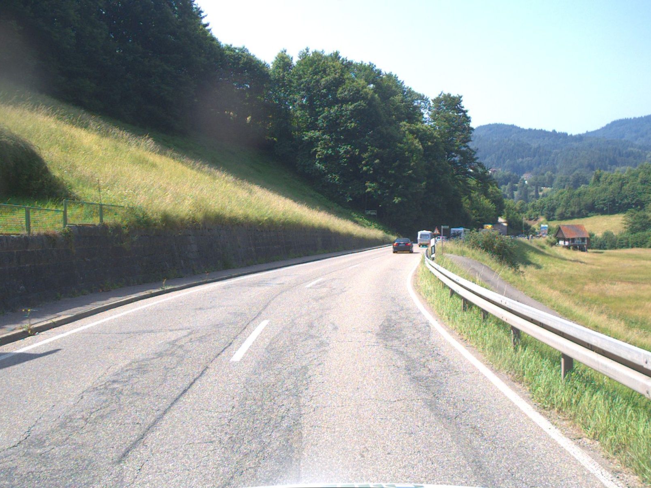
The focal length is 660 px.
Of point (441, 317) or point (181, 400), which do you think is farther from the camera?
point (441, 317)

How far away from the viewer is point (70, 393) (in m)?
6.77

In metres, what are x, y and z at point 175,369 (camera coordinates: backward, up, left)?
(-7.82, -1.42, 1.77)

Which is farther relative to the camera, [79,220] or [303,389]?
[79,220]

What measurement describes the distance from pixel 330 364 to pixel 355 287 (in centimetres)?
1140

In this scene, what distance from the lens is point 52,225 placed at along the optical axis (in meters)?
16.3

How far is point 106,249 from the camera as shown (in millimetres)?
18929

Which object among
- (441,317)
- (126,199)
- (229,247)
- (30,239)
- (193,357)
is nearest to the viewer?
(193,357)

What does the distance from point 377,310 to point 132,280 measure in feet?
31.2

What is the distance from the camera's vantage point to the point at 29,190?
20884 millimetres

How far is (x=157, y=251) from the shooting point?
22.7m

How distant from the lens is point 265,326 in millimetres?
11400

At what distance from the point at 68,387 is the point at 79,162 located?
75.1 ft

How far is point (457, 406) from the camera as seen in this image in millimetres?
6094

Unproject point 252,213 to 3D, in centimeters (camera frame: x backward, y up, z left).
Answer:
(-3660, 162, 405)

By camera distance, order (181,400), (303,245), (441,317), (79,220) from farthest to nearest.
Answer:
(303,245), (79,220), (441,317), (181,400)

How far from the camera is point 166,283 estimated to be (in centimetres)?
2159

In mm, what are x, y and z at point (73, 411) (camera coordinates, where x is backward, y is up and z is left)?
(-5947, -1433, 2260)

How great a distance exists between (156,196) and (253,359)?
63.1 ft

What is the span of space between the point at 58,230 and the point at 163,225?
22.7ft

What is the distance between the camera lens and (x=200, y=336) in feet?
33.7

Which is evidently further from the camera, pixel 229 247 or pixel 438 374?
pixel 229 247

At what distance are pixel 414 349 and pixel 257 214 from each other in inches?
1121
